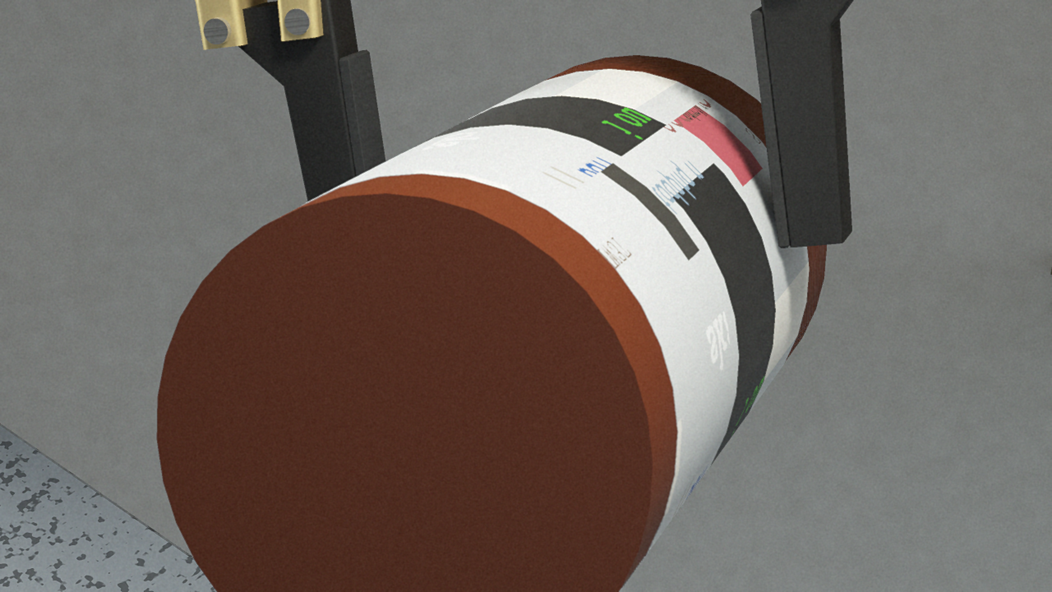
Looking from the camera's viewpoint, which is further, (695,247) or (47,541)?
(47,541)

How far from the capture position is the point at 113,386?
82.24 inches

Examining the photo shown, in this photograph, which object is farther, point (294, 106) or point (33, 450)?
point (33, 450)

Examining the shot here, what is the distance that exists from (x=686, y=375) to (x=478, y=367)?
0.033 m

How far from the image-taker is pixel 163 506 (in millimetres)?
1983

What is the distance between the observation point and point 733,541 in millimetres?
1957

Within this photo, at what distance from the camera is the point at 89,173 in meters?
2.308

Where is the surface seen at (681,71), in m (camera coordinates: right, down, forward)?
(0.028, -0.040, 0.451)

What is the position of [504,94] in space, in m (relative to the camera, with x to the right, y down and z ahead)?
(-0.021, -0.193, 2.405)

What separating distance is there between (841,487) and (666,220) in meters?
1.658

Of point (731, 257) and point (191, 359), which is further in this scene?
point (731, 257)

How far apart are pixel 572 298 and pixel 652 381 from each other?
0.016m

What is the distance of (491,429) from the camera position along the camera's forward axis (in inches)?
13.08

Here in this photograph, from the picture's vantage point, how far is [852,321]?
2.157 meters

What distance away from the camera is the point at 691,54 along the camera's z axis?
245.7 cm

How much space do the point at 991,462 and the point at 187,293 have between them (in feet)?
2.287

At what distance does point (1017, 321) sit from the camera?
2158 mm
